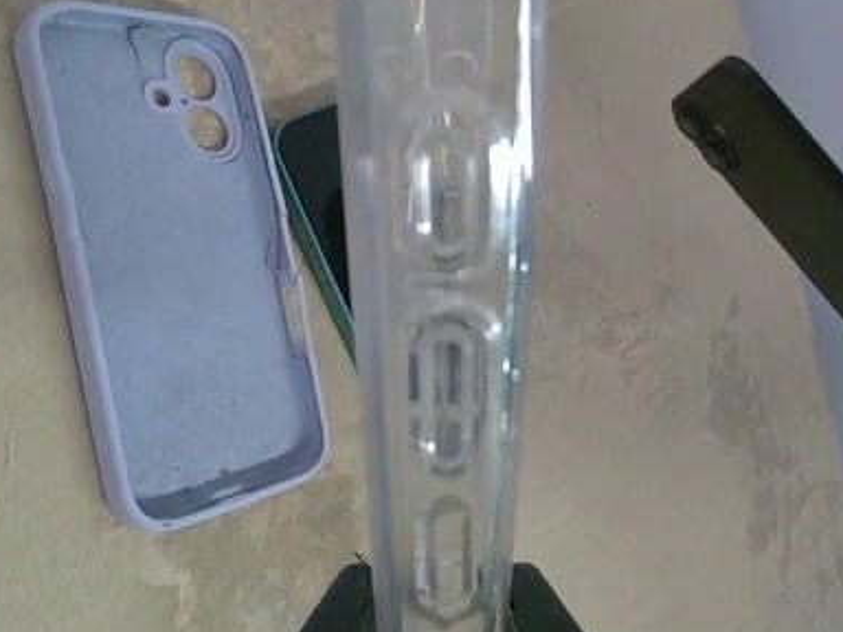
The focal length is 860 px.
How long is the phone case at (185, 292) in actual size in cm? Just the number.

15.2

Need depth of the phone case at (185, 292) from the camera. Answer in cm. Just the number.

26.0

